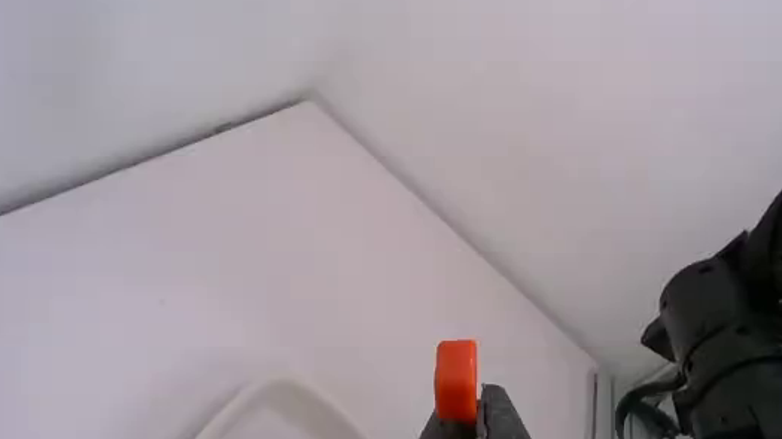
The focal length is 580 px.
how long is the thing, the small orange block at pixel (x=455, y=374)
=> 1.2 centimeters
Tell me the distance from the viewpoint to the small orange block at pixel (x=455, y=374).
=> 8.2 centimeters
